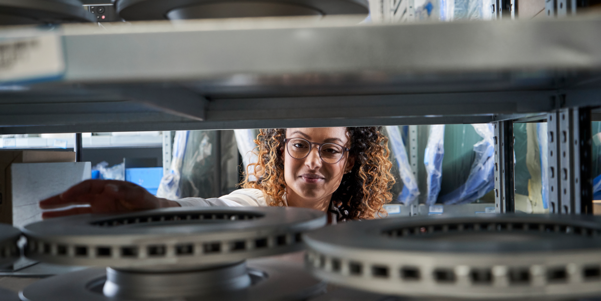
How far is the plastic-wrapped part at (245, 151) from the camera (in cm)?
262.7
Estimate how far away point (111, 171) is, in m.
2.96
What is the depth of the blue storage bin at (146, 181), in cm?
293.6
